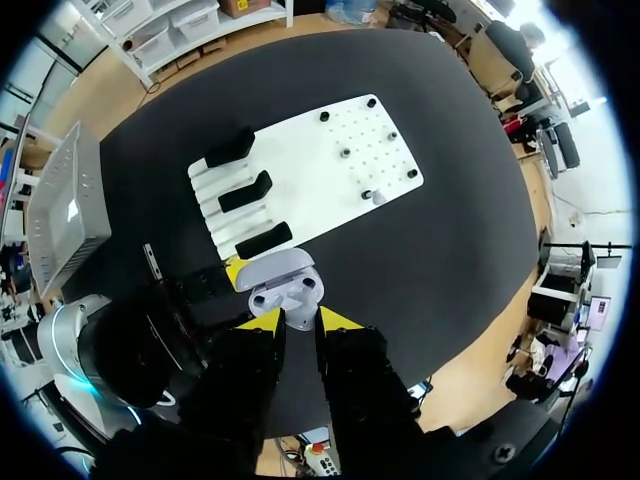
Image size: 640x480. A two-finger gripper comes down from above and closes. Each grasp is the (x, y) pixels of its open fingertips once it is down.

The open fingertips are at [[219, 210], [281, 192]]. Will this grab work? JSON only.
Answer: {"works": true}

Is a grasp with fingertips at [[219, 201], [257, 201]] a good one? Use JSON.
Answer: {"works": false, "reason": "finger_hits_object"}

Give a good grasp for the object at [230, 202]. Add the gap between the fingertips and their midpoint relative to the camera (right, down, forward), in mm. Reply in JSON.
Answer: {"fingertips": [[241, 180], [255, 211]], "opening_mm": 43, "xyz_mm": [-70, -44, 242]}

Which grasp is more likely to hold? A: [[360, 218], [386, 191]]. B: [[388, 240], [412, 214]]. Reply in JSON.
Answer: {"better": "A", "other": "misses"}

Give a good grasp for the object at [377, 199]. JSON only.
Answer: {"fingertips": [[358, 220], [383, 185]]}

